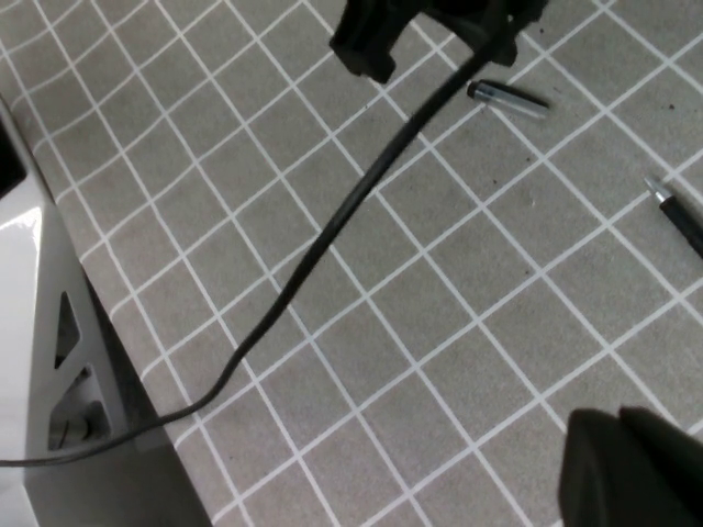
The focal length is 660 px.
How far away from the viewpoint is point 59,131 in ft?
1.368

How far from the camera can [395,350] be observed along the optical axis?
1.038 feet

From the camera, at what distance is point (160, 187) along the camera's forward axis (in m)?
0.381

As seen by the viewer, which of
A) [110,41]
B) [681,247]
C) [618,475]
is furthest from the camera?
[110,41]

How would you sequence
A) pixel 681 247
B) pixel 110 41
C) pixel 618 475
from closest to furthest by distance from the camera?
pixel 618 475, pixel 681 247, pixel 110 41

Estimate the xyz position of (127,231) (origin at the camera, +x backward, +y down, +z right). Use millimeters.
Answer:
(-378, -26, -125)

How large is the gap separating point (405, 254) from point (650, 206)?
11.5 cm

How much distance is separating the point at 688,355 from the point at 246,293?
20.8 cm

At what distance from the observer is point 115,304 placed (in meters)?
0.365

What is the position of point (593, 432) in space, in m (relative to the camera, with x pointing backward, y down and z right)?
(-0.105, 0.024, 0.038)

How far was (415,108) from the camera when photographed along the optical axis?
14.07 inches

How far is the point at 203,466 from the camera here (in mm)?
323

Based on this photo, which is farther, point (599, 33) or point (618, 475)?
point (599, 33)

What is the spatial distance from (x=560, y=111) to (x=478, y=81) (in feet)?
0.148

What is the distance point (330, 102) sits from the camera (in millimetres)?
371

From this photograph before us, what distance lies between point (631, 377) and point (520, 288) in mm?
61

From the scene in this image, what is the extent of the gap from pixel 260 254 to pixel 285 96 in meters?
0.096

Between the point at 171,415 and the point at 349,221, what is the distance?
13.3cm

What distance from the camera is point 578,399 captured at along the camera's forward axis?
291mm

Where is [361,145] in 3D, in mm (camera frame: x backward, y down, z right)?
(-357, -71, 7)

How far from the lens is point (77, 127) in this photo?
1.357 ft

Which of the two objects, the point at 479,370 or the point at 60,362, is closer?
the point at 479,370

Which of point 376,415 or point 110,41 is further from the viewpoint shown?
point 110,41
